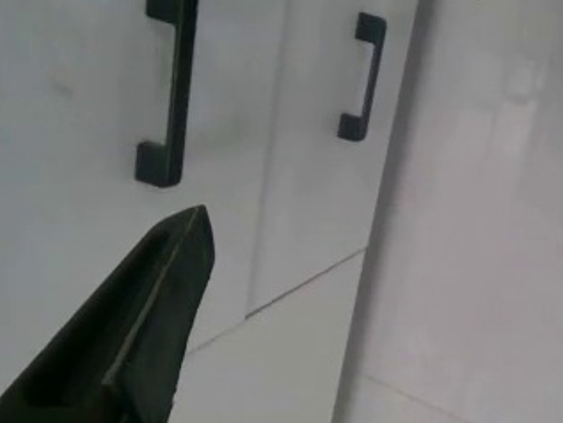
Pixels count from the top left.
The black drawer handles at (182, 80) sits 12 in from the camera.
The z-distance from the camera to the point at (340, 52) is 18 in.
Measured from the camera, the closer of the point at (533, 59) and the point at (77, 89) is the point at (77, 89).
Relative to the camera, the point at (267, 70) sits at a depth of 15 in.
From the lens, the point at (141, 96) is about 12 in away.
